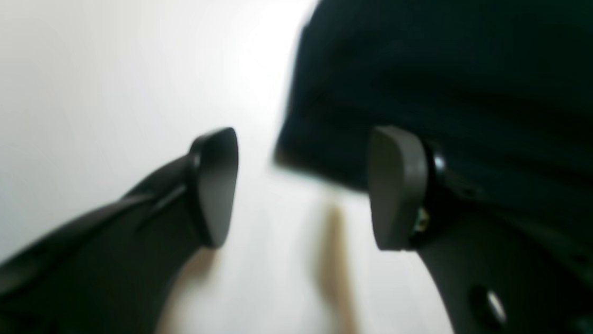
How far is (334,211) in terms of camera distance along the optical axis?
0.577 ft

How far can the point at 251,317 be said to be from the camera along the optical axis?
0.536 ft

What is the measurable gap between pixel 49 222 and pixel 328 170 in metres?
0.155

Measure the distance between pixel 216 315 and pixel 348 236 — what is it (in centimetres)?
8.7

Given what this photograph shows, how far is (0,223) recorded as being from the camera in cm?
15.3

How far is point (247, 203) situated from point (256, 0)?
0.130 m

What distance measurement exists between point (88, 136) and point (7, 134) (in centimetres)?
4.0

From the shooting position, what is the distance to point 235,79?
177mm

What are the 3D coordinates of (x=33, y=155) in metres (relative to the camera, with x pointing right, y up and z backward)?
(-0.141, 0.006, -0.158)

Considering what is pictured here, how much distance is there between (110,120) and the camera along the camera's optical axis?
165 mm

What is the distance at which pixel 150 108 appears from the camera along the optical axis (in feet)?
0.553

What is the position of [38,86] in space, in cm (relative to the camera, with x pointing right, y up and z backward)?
(-14.4, 4.5, -16.3)

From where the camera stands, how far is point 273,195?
173 mm

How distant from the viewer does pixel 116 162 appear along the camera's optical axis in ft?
0.535

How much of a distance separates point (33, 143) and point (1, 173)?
0.022 meters

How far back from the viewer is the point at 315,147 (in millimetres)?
179

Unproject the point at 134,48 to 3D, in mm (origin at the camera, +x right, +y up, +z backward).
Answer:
(-96, 70, -172)

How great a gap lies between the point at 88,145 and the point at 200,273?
9.4 cm
